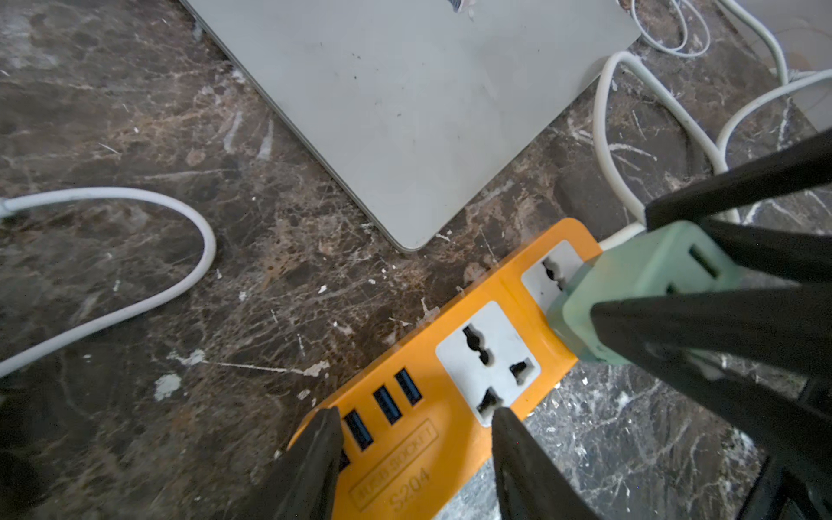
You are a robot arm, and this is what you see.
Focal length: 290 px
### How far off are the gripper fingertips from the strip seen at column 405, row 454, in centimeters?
1.2

